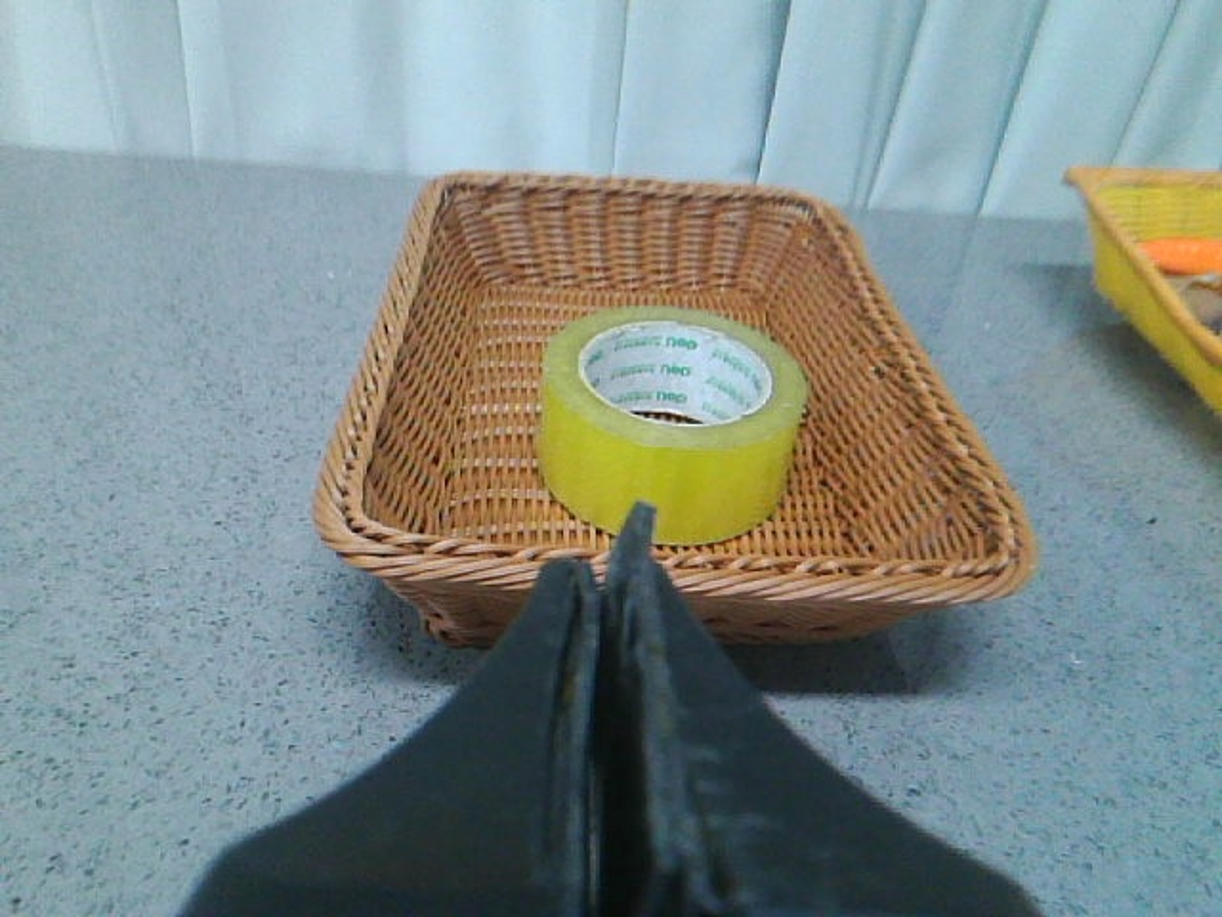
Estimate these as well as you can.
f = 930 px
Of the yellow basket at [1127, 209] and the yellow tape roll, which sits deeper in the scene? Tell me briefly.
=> The yellow basket, it's more distant.
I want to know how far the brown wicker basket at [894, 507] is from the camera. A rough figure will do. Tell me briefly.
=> 381 millimetres or so.
